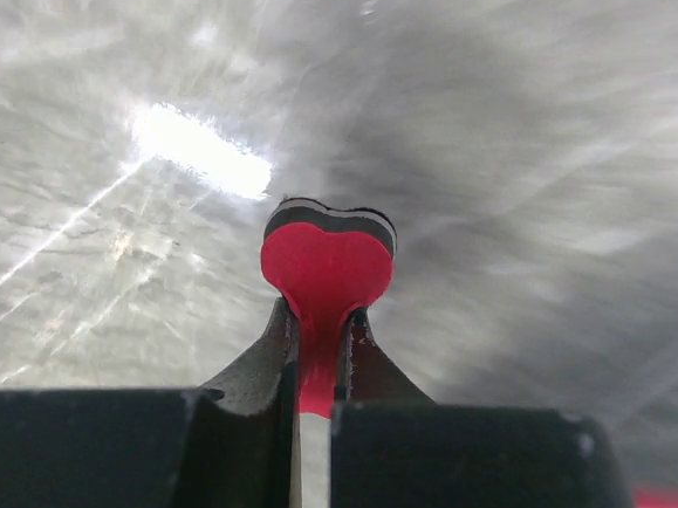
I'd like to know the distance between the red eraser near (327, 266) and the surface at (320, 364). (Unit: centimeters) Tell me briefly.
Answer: The distance separating the red eraser near (327, 266) and the surface at (320, 364) is roughly 3 centimeters.
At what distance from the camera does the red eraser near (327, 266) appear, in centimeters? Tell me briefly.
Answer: The red eraser near (327, 266) is at a depth of 12 centimeters.
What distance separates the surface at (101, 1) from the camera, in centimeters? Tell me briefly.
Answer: The surface at (101, 1) lies at roughly 15 centimeters from the camera.
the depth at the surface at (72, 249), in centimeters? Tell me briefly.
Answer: Along the camera's viewing axis, the surface at (72, 249) is 19 centimeters out.
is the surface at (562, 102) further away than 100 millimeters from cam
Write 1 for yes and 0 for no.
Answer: 1
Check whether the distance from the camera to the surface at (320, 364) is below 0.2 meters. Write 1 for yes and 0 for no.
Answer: 1
